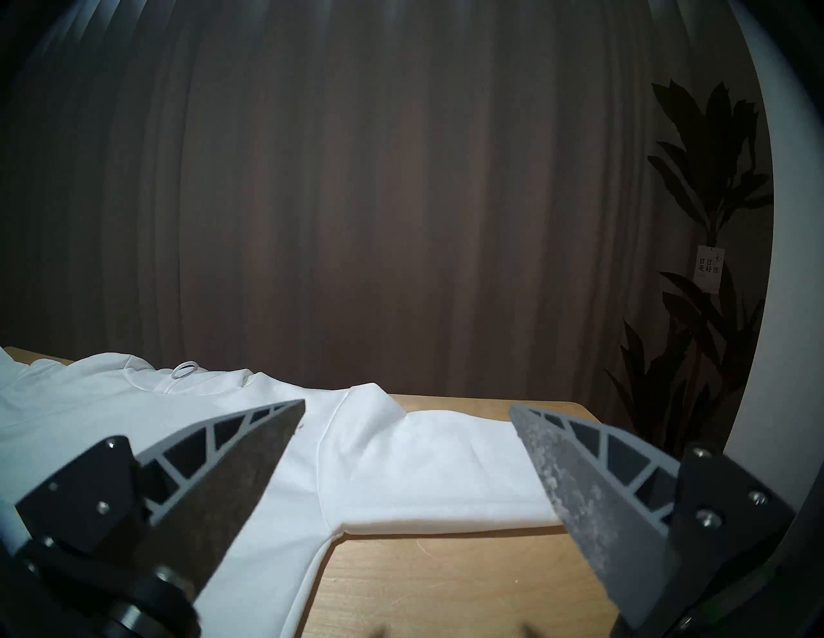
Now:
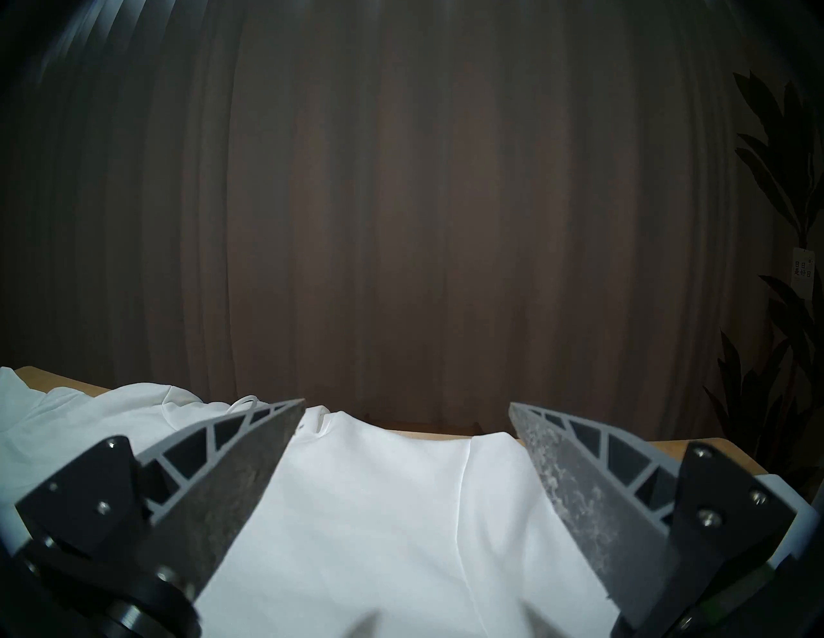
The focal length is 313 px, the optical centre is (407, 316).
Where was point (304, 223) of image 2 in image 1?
[250, 219]
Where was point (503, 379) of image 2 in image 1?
[429, 363]
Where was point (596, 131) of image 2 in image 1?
[514, 145]
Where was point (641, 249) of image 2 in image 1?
[550, 251]
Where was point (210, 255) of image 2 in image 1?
[164, 247]
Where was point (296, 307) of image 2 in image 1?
[243, 296]
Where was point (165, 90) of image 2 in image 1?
[129, 91]
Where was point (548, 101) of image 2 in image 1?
[472, 117]
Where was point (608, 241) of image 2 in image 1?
[520, 243]
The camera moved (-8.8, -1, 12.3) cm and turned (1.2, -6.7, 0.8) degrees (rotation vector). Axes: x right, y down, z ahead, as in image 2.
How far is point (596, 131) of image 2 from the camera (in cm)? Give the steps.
Same point in image 1: (514, 145)
Lens distortion: too large to triangulate
Depth ≈ 76.8 cm
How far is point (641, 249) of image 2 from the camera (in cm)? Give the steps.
Same point in image 1: (550, 251)
Lens distortion: too large to triangulate
Depth ≈ 80.9 cm
